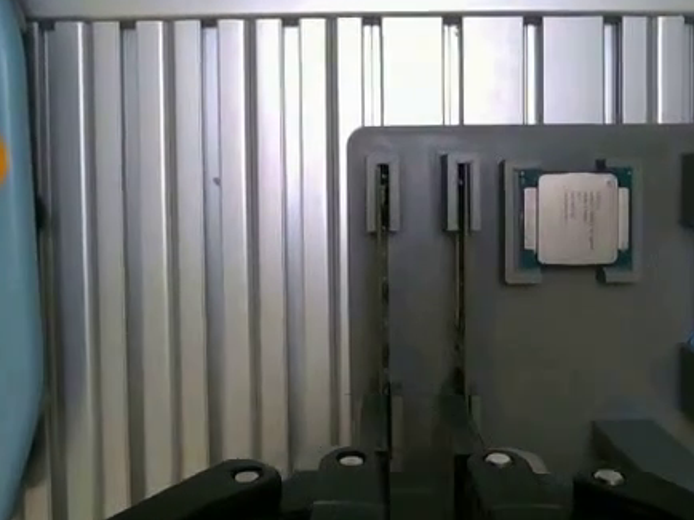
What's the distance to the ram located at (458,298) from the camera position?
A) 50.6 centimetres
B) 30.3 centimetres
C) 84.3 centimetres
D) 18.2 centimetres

B

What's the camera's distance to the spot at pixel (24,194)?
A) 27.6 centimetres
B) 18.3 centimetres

A

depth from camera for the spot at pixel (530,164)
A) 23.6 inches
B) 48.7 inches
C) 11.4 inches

C

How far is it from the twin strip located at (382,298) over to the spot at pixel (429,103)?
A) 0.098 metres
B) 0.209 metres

A

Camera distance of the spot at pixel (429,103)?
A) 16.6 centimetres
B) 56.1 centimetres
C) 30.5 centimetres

C

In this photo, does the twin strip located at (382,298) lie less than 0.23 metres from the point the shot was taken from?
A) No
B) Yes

A

